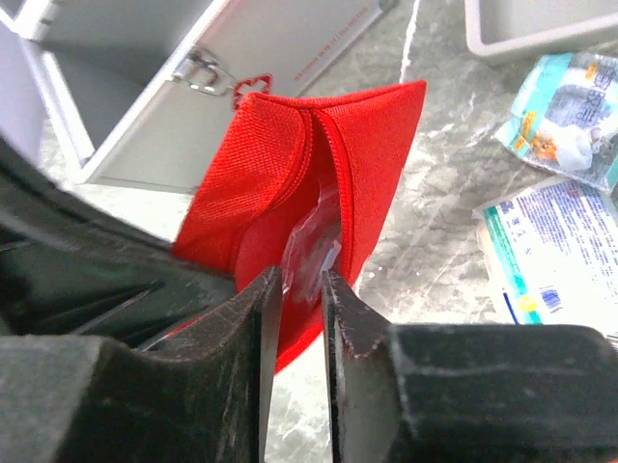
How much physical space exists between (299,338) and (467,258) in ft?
0.470

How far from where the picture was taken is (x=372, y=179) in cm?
15.5

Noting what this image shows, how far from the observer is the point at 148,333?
0.158 meters

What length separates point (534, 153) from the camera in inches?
9.18

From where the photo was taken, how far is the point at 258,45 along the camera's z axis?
0.252 metres

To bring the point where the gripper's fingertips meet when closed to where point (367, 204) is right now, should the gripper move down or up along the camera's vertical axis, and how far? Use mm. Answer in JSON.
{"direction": "up", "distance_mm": 27}

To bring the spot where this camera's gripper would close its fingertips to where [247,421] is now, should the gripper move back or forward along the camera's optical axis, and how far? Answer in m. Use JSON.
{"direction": "back", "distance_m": 0.062}

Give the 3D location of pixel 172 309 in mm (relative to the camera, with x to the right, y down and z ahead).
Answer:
(-61, 34, 160)

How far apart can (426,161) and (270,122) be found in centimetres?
17.4

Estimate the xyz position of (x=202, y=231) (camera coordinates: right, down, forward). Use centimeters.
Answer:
(-4.6, 0.1, 15.4)

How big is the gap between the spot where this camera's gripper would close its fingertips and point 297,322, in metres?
0.040

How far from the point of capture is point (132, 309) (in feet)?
0.490

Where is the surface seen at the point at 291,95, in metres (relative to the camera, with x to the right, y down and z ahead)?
(-0.021, -0.113, 0.321)

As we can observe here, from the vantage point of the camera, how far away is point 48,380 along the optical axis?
3.1cm

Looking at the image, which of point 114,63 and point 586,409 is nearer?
point 586,409

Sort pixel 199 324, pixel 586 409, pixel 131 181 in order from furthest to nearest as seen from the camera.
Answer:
pixel 131 181
pixel 199 324
pixel 586 409

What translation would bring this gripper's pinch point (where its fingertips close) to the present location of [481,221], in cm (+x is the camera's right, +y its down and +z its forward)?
(11.0, -2.2, 9.6)

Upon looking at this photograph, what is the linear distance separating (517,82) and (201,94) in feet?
0.695

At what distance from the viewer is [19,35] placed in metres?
0.319

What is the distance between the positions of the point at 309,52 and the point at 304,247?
0.603 ft

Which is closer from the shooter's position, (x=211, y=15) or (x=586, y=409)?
(x=586, y=409)

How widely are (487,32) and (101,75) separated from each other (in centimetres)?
34.4

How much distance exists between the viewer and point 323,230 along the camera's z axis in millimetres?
165

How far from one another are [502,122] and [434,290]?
0.124 metres

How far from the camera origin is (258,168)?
13.9 centimetres

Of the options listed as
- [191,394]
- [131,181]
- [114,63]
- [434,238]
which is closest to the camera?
[191,394]

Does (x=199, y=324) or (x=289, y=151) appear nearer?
(x=199, y=324)
